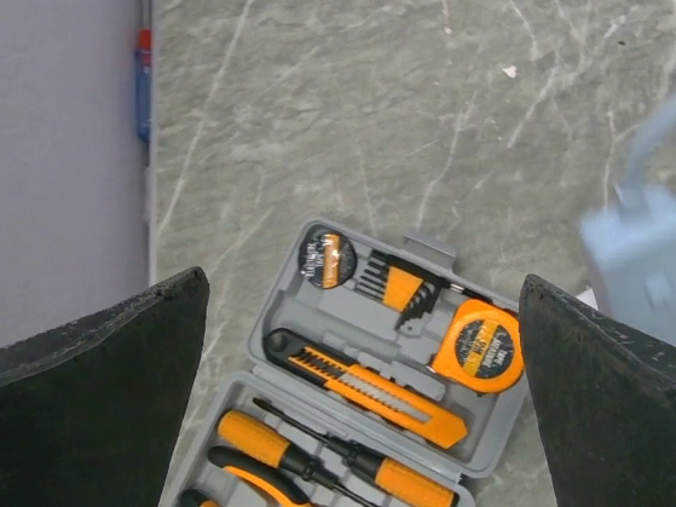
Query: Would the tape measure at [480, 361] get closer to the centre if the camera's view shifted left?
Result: no
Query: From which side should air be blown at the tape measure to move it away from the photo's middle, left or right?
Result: left
